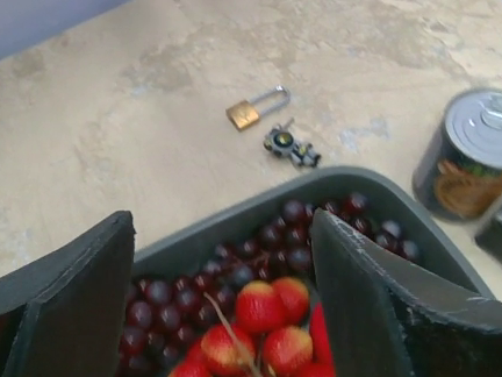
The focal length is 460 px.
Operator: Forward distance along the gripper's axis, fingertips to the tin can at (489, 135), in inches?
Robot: 6.2 inches
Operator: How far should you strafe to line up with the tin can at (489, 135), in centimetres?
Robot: right by 20.3 centimetres
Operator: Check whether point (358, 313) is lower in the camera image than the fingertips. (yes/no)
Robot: yes
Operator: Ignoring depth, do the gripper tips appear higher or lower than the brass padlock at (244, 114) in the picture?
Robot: lower
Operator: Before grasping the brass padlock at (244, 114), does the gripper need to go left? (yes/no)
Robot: no
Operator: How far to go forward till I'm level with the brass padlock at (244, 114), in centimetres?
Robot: 28.1 centimetres
